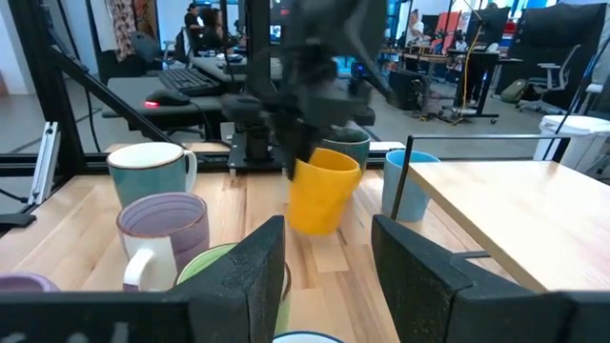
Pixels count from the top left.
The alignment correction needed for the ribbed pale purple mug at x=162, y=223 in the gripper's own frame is 0.17 m to the left and 0.12 m down.
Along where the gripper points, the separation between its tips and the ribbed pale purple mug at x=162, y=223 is 0.21 m.
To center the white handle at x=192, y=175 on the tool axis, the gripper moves 0.18 m to the left and 0.12 m down.
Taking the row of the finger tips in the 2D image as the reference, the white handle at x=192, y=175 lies above it.
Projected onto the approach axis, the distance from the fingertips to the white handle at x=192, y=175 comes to 0.35 m.
